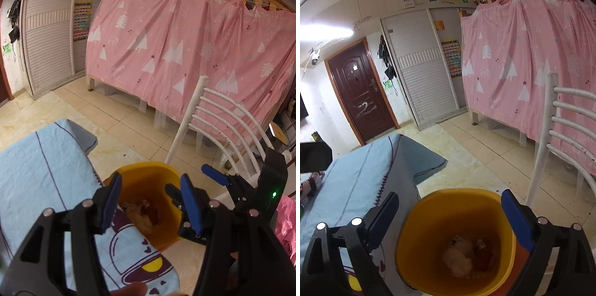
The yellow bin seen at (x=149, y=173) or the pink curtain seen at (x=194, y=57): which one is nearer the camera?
The yellow bin.
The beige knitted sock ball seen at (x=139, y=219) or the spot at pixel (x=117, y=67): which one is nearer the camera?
The beige knitted sock ball seen at (x=139, y=219).
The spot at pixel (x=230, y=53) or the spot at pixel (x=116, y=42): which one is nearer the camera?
The spot at pixel (x=230, y=53).
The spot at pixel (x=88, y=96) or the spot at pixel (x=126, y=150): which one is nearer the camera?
The spot at pixel (x=126, y=150).
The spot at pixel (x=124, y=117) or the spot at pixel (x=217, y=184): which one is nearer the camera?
The spot at pixel (x=217, y=184).
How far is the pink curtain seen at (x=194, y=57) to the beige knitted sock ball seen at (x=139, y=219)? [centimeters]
About 111.0 cm.
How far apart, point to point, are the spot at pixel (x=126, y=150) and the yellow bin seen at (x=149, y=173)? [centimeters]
About 82.3 cm.
